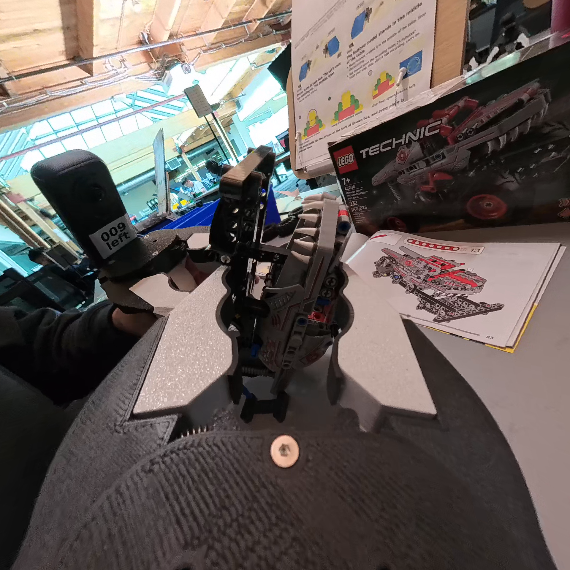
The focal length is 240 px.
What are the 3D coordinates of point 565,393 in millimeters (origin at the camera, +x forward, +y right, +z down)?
(130, 152, 59)

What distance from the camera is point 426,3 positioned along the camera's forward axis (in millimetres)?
306

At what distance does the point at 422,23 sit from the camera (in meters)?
0.312

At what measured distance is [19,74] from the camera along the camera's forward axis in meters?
3.157

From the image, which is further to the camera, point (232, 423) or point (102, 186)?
point (102, 186)

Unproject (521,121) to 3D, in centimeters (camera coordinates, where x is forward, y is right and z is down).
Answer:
(19.9, 19.7, -13.6)

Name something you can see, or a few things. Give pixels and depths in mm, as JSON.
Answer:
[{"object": "grey table", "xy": [539, 385], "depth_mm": 137}, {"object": "lego model", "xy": [296, 296], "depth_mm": 128}]

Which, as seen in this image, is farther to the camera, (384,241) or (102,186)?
(384,241)

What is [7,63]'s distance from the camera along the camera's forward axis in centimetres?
322.9

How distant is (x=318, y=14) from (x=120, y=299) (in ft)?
1.932

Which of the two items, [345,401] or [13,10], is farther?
[13,10]

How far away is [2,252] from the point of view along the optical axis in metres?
4.183

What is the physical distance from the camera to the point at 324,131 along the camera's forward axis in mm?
468

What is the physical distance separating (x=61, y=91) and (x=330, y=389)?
19.643ft

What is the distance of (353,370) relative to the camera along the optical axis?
7.1 cm

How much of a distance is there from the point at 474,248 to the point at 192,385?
0.296 meters

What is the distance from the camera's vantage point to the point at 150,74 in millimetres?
4486
